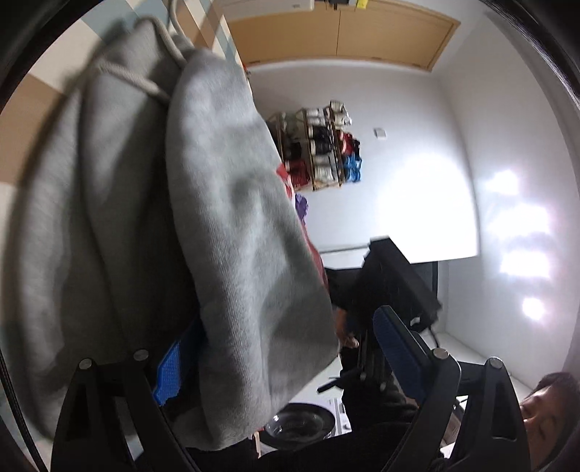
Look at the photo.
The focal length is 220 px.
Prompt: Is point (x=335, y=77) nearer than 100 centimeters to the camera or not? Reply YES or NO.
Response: NO

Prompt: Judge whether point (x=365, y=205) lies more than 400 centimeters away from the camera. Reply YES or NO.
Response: NO

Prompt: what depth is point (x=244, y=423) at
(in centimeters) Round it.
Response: About 8 centimeters

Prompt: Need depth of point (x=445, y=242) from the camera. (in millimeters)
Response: About 1634 millimeters

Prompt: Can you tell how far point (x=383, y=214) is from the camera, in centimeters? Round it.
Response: About 164 centimeters

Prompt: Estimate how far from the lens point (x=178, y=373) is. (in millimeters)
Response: About 72 millimeters

